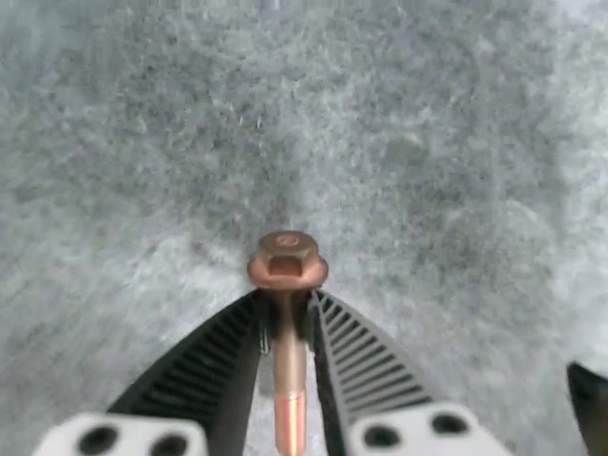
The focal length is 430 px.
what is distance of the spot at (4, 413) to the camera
Roughly 14.7 cm from the viewpoint.
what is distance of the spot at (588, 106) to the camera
Roughly 14.3 cm from the viewpoint.
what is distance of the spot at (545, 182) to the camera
Roughly 14.6 cm from the viewpoint.
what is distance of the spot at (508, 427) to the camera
Roughly 15.5 cm from the viewpoint.
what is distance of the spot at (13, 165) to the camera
Roughly 13.8 cm from the viewpoint.
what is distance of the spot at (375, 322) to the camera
Roughly 14.9 cm from the viewpoint.
